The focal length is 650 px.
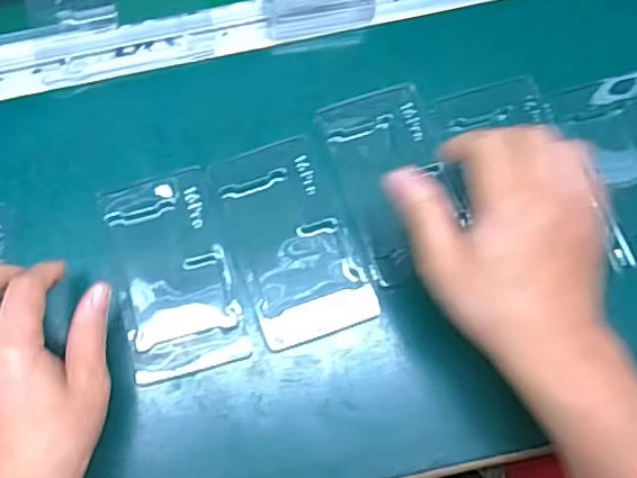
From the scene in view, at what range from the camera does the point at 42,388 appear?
0.304 metres

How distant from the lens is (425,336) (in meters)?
0.426

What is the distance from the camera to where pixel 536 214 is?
13.96 inches

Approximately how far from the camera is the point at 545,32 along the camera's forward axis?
0.519 meters

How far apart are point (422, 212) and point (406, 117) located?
10.4 centimetres

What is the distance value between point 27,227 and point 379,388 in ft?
0.806

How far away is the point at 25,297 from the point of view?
321 mm

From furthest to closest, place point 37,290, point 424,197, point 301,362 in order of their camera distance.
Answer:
point 301,362 > point 424,197 > point 37,290

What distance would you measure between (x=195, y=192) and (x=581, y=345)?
230mm

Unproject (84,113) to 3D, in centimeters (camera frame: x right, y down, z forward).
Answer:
(-16.5, -8.9, 43.3)

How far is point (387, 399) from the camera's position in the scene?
414mm

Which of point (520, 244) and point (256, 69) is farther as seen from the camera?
point (256, 69)

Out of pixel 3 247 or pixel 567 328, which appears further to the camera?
pixel 3 247

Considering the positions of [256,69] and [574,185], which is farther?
[256,69]

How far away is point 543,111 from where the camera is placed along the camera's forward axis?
467 millimetres

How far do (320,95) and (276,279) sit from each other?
0.134m

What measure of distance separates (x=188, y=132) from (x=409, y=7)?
0.639 feet

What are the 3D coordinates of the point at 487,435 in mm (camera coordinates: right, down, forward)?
(94, 113, 414)

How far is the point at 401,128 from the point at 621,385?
195 millimetres

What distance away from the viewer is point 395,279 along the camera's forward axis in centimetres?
42.8

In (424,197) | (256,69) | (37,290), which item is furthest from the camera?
(256,69)

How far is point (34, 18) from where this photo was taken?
16.63 inches

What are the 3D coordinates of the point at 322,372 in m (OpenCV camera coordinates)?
(0.000, 0.081, 0.411)
